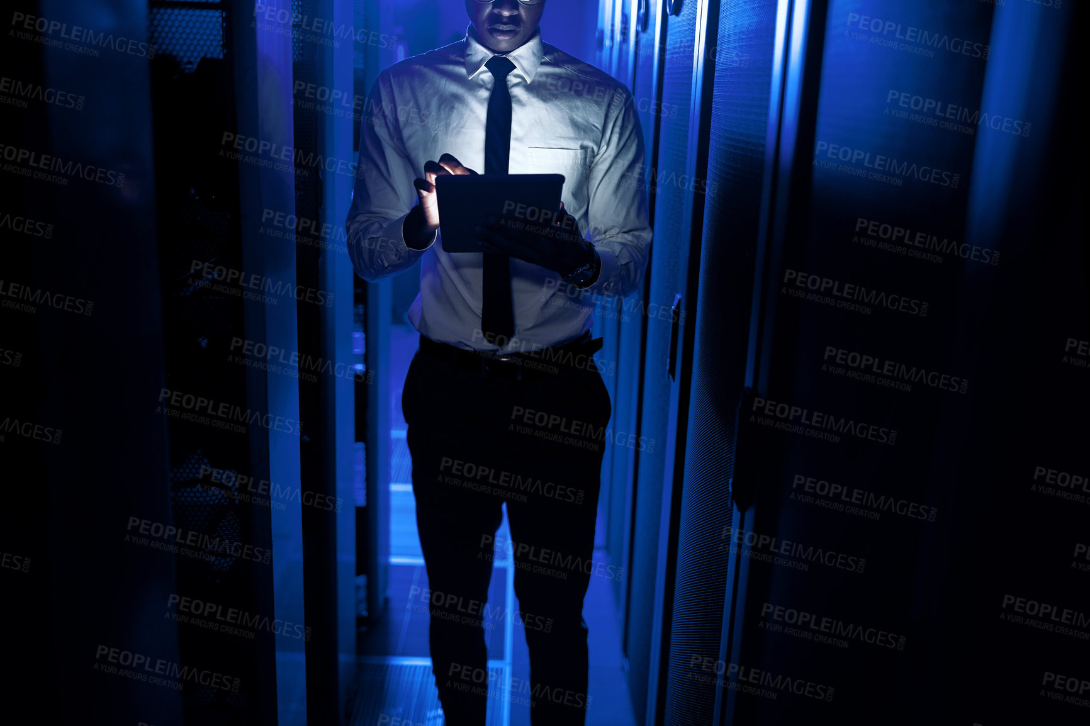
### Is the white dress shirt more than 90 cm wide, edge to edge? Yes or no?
no

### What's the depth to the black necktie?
218 cm

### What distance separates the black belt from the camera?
218 cm

